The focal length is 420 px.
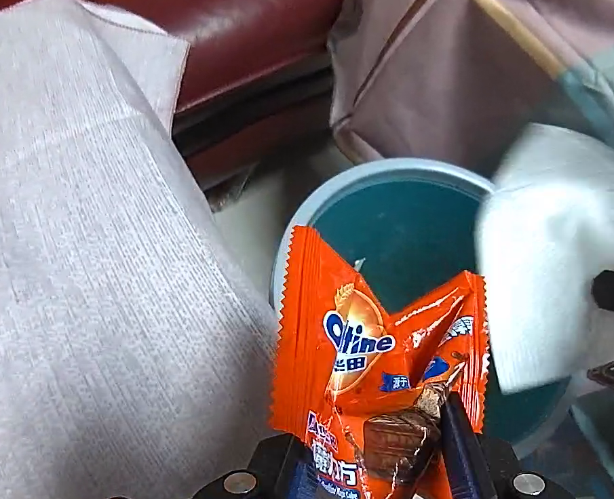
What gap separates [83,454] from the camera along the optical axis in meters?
0.133

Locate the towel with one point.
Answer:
[555, 243]

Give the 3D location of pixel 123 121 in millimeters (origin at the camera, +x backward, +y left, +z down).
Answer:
(-222, 110, -77)

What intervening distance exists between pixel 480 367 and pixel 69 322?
6.40 inches

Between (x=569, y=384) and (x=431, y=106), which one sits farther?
(x=431, y=106)

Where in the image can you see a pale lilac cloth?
[20,243]

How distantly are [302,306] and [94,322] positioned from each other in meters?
0.103

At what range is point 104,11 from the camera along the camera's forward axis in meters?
0.355

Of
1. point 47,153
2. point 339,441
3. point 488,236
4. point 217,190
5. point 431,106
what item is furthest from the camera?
point 217,190

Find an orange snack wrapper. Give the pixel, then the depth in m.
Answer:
[372,365], 0.113 m

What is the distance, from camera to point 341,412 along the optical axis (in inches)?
4.13

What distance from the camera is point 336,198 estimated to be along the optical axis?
0.976ft

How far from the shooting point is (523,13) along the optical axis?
27.0cm

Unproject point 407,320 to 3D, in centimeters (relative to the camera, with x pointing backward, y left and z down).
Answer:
(-12.3, -3.0, 2.1)

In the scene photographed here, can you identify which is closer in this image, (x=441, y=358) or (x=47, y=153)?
(x=441, y=358)

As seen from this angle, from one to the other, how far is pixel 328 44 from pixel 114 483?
0.527 meters

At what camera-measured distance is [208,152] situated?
0.587 meters

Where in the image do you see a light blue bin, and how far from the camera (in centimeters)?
[393,171], 31.0 centimeters

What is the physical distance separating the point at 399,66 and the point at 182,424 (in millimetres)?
332

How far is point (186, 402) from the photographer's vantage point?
15.0cm

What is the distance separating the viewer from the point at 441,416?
99 mm
